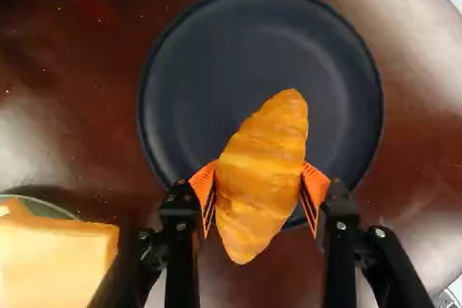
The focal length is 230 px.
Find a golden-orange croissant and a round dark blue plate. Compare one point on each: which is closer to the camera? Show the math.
Golden-orange croissant: pixel (261, 173), depth ≈ 15.2 cm
Round dark blue plate: pixel (218, 57), depth ≈ 24.1 cm
Comparison: 15.2 < 24.1
Closer to the camera: golden-orange croissant
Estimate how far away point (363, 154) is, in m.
0.247
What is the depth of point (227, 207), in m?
0.163
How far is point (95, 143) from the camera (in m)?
0.255
